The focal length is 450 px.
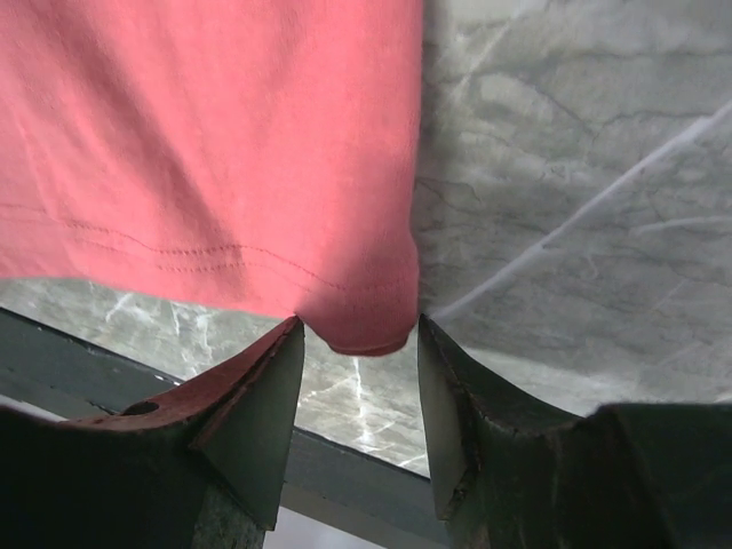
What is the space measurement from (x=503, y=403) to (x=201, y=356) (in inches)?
6.70

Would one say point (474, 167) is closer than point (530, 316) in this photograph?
Yes

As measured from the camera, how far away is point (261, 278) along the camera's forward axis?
147 millimetres

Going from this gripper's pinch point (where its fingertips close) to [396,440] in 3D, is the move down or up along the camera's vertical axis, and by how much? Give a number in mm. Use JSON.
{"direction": "down", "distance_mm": 60}

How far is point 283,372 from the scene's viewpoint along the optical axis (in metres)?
0.118

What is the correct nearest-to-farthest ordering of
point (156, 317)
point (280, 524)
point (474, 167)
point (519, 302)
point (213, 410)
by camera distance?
1. point (213, 410)
2. point (474, 167)
3. point (519, 302)
4. point (156, 317)
5. point (280, 524)

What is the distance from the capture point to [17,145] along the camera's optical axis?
144 millimetres

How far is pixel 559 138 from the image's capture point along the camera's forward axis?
9.6 cm

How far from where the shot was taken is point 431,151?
108mm

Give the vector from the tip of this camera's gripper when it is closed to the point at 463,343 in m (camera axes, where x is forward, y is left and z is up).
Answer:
(0.001, -0.035, -0.005)

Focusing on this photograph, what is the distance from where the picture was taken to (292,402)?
0.129 m

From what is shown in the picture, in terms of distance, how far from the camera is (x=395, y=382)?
178mm

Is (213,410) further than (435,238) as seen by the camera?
No

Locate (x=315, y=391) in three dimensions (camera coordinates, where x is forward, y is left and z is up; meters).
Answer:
(0.202, 0.027, -0.054)

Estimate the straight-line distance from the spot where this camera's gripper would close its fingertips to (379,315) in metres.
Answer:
0.019

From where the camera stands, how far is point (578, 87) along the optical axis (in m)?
0.089

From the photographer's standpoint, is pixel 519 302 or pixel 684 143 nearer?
pixel 684 143

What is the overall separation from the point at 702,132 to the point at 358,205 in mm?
73

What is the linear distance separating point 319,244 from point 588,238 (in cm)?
6.9

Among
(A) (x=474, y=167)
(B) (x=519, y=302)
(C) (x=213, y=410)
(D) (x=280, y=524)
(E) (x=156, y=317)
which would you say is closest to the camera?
(C) (x=213, y=410)

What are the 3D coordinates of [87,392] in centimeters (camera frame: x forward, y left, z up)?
(27.7, 17.9, -7.5)

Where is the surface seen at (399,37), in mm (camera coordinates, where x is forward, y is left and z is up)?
(86, -5, 45)

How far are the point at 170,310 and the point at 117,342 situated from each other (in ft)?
0.204

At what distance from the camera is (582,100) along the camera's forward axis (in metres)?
0.090

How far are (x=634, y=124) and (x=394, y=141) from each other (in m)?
0.049

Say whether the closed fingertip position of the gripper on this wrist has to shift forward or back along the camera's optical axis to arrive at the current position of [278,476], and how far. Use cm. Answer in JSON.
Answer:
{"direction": "back", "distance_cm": 3.6}
